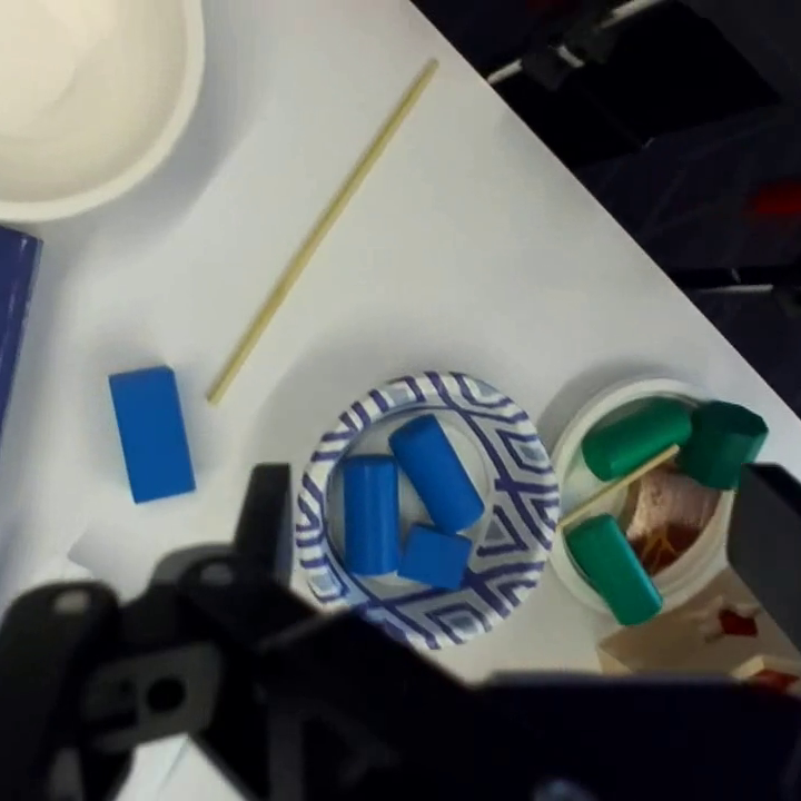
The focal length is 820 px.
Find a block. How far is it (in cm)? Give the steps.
Position in the image: (144, 387)
Opposite edges: (139, 370), (164, 496)
Apparent size = √((164 − 139)² + (496 − 370)²) = 128 px
Real size ≈ 6.4 cm
Distance from the camera = focal length × real size / apparent size = 820 × 6.4 / 128 = 41.0 cm
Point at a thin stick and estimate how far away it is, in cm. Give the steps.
Position in the image: (327, 220)
Opposite edges: (209, 401), (434, 59)
Apparent size = √((434 − 209)² + (401 − 59)²) = 409 px
Real size ≈ 22.3 cm
Distance from the camera = focal length × real size / apparent size = 820 × 22.3 / 409 = 44.7 cm
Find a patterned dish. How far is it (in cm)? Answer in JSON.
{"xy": [425, 615], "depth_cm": 46.5}
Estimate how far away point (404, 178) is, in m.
0.45
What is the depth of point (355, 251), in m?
0.45
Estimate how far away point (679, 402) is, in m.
0.52
